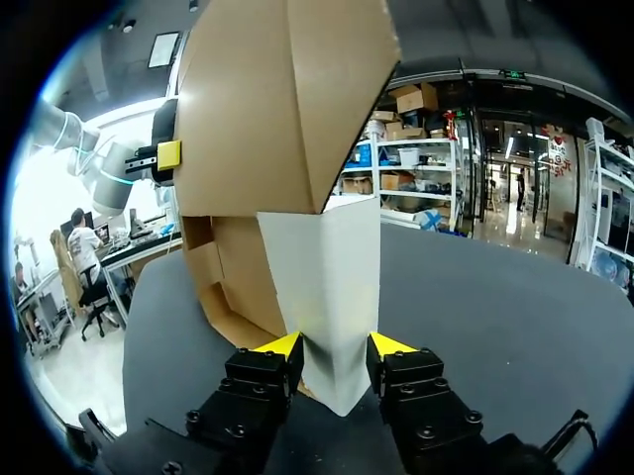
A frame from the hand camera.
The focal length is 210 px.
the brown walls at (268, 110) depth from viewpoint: 3.1 in
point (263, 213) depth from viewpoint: 3.6 in
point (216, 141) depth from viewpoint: 4.2 in
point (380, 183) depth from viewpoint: 113.2 in
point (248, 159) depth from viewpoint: 3.8 in
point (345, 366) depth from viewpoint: 3.8 in
